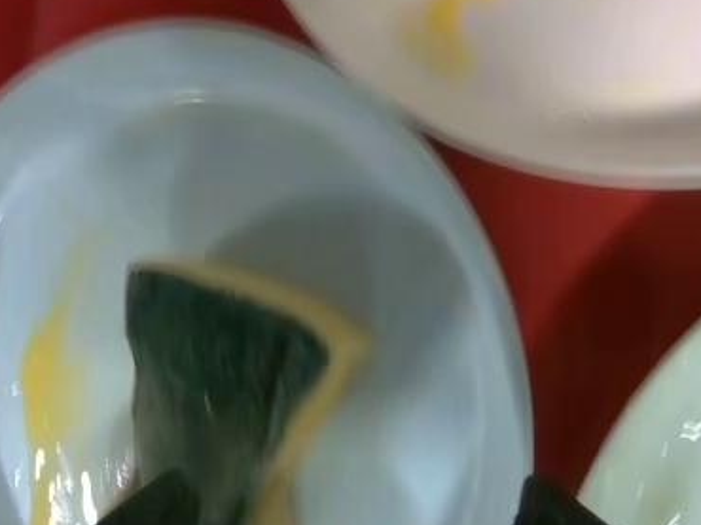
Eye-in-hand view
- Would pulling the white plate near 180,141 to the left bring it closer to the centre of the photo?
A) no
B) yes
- A
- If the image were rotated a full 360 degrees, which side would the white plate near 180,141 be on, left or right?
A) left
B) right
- A
